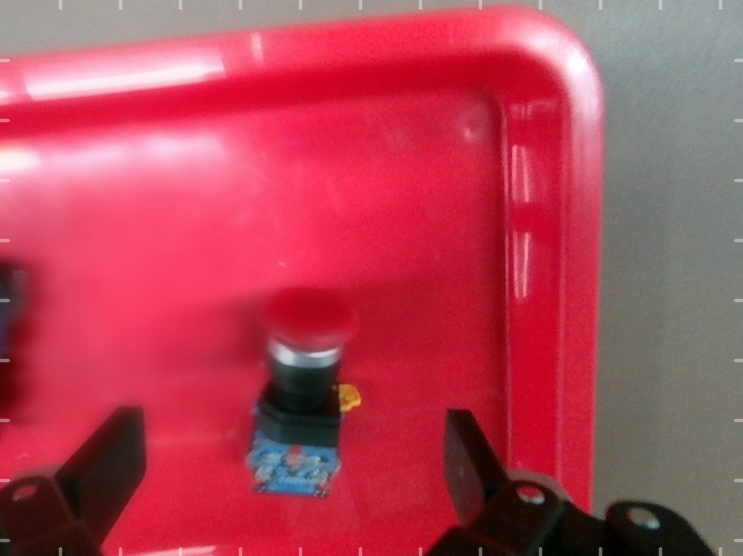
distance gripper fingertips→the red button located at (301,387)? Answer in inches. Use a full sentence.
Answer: Distance from the claw tips to the red button located at (301,387) is estimated at 1.1 inches.
